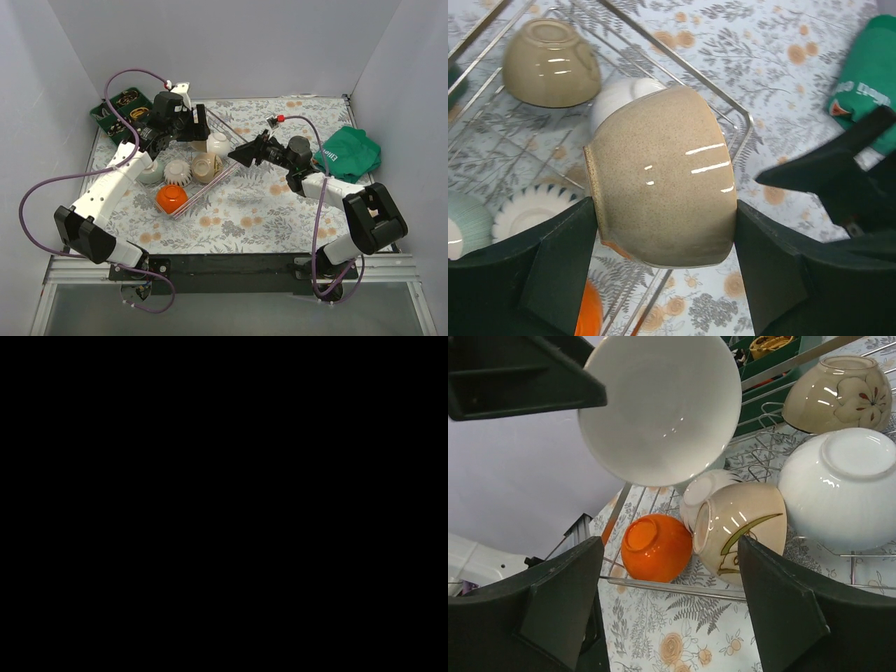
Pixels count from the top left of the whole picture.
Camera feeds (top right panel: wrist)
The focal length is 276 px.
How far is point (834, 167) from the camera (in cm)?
24.7
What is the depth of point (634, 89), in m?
0.30
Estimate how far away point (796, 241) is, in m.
0.09
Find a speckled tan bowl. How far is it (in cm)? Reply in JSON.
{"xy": [661, 175], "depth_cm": 12.9}
